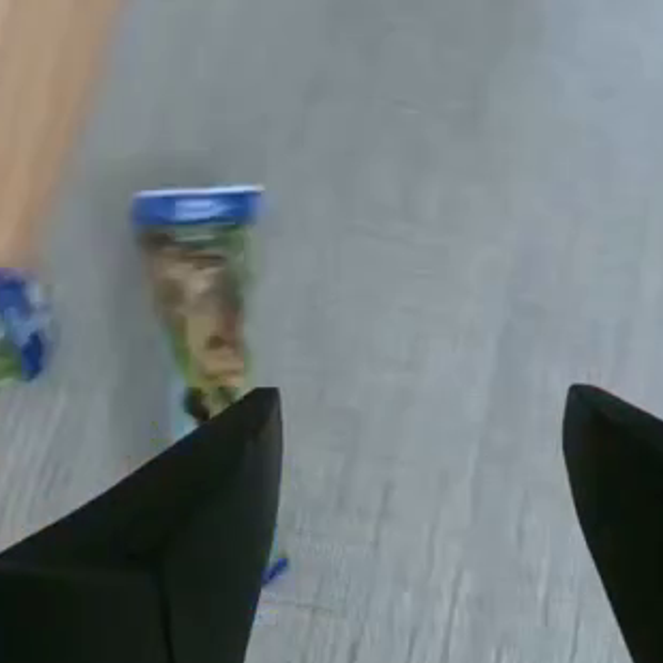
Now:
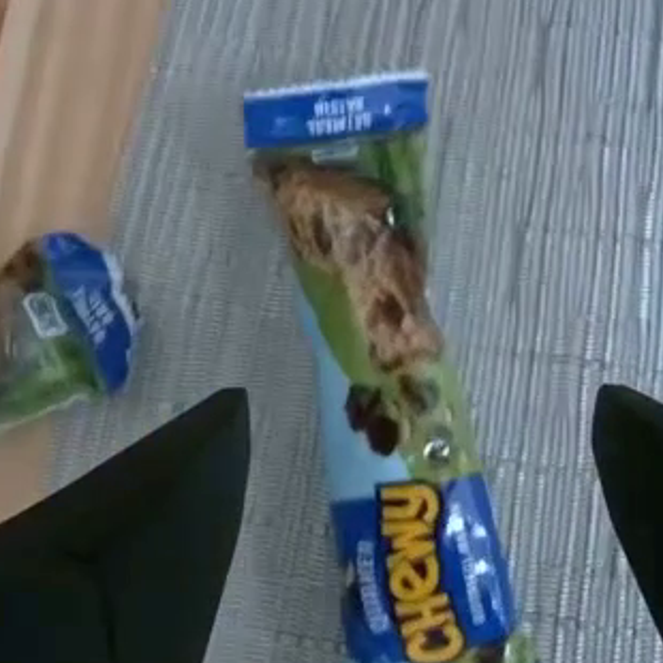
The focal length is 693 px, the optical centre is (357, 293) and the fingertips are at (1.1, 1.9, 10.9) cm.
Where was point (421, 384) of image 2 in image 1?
[230, 389]
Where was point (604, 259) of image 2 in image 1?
[359, 317]
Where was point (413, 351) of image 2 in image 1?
[227, 370]
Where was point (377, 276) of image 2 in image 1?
[211, 321]
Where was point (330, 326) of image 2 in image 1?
[178, 349]
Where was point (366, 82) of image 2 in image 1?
[216, 191]
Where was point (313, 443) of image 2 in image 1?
[161, 419]
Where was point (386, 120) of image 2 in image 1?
[226, 217]
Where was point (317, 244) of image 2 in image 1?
[174, 296]
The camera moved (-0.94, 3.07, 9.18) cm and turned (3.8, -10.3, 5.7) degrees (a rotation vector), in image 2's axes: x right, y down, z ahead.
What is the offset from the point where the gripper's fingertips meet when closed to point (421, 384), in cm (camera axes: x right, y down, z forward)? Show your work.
Match in image 1: (230, 389)
Lens distortion: small
With the camera's turn undone = (230, 389) rotated by (-3.8, 10.3, -5.7) degrees = (367, 441)
Parallax in y = 441 - 384 = 57 px
Pixels from centre = 441 - 293 = 148 px
Depth = (focal length × move down - pixels from centre × move ahead) / parallax = (693 × 3.07 - 148 × 9.18) / 57 = (2127.51 - 1358.64) / 57 = 768.87 / 57 = 13.5 cm
Right of the camera = (x - centre x) × depth / focal length = (421 - 357) × 13.5 / 693 = 1.2 cm
Down from the camera = (y - centre y) × depth / focal length = (384 - 293) × 13.5 / 693 = 1.8 cm
Offset = (right, down, depth) - fingertips = (1.2, 1.8, 13.5) - (1.1, 1.9, 10.9) = (0.1, -0.1, 2.6) cm
Between the fingers? no
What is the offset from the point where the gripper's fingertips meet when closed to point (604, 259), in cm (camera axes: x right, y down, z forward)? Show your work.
Match in image 1: (359, 317)
Lens distortion: small
With the camera's turn undone = (359, 317) rotated by (-3.8, 10.3, -5.7) degrees = (490, 357)
Parallax in x = 490 - 604 = -114 px
Pixels from centre = 490 - 357 = 133 px
Depth = (focal length × move right - pixels from centre × move ahead) / parallax = (693 × (-0.94) - 133 × 9.18) / (-114) = (-651.42 - 1220.94) / (-114) = -1872.36 / (-114) = 16.4 cm
Right of the camera = (x - centre x) × depth / focal length = (604 - 357) × 16.4 / 693 = 5.8 cm
Down from the camera = (y - centre y) × depth / focal length = (259 - 293) × 16.4 / 693 = -0.8 cm
Offset = (right, down, depth) - fingertips = (5.8, -0.8, 16.4) - (1.1, 1.9, 10.9) = (4.7, -2.7, 5.5) cm
Between the fingers? no
